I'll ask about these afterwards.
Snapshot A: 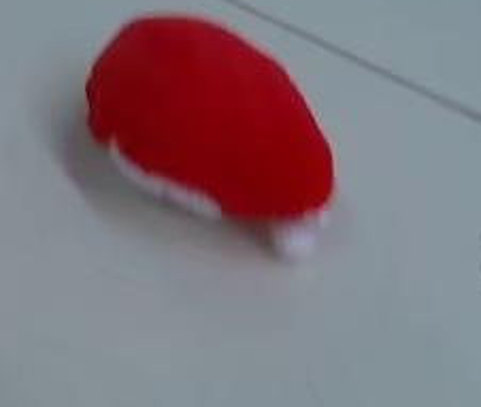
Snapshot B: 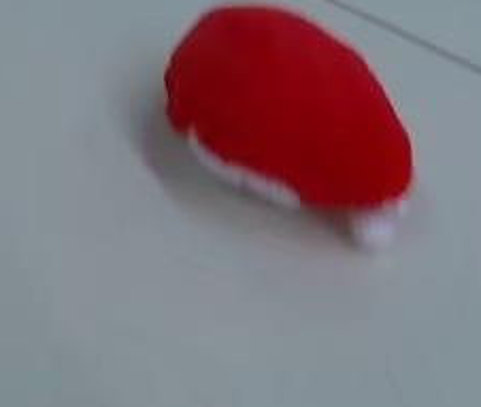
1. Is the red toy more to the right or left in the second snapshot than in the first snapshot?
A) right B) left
A
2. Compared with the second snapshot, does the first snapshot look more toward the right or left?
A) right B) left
A
